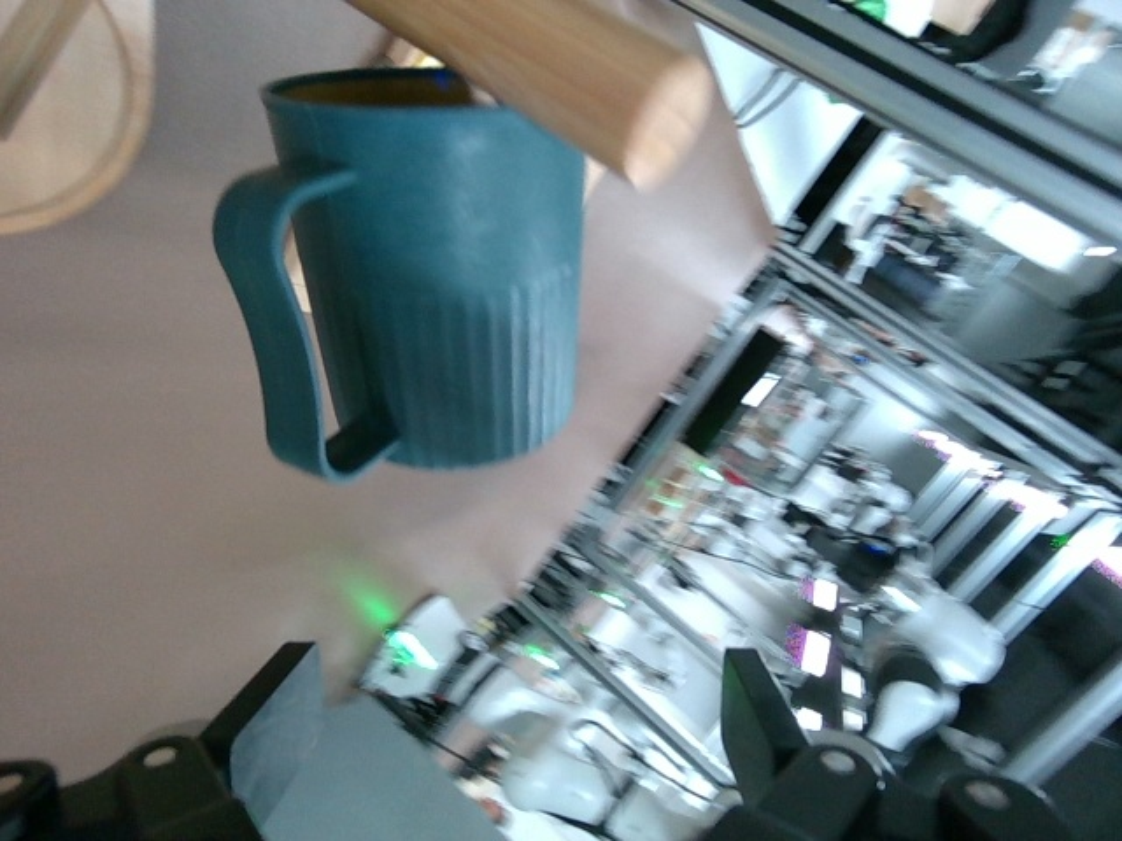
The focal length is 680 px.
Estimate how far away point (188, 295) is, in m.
0.42
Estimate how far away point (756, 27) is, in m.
0.53
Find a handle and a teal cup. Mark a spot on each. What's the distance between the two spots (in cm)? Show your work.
Handle: pixel (255, 211), depth ≈ 14.1 cm
Teal cup: pixel (430, 205), depth ≈ 15.2 cm
Difference in the image plane ≈ 3.5 cm
Depth difference = 15.2 - 14.1 = 1.1 cm
Straight-line distance = √(difference in the image plane² + depth difference²) = √(3.5² + 1.1²) = 3.7 cm
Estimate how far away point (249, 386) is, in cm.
51.9
